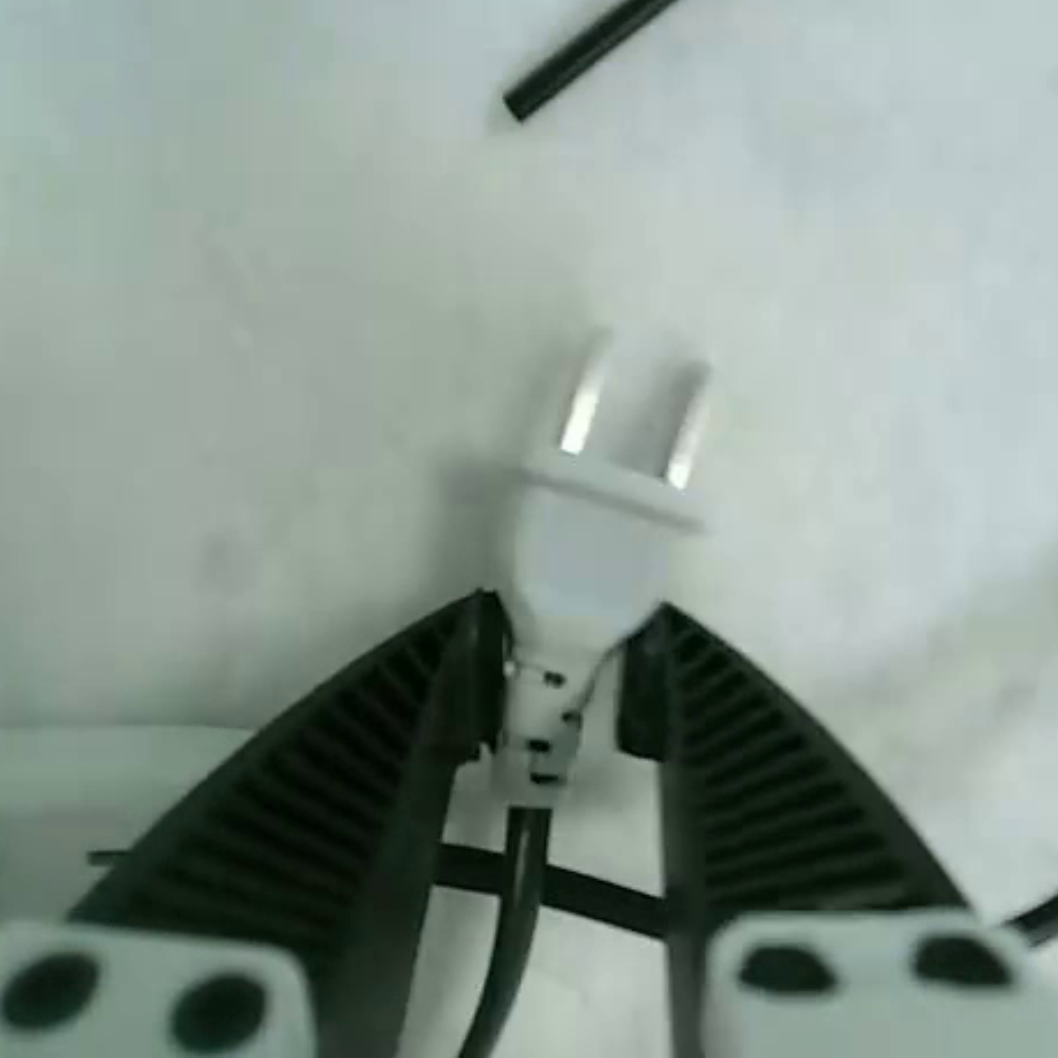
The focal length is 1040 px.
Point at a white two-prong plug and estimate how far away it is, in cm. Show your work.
Pixel: (595, 529)
Edges: (504, 565), (663, 596)
Apparent size = sqrt((663 - 504)^2 + (596 - 565)^2) = 162 px
Physical size: about 1.9 cm
Distance = focal length * physical size / apparent size = 1040 * 1.9 / 162 = 12.2 cm
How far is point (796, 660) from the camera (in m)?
0.128
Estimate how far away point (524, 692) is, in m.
0.121
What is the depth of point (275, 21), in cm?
12.2
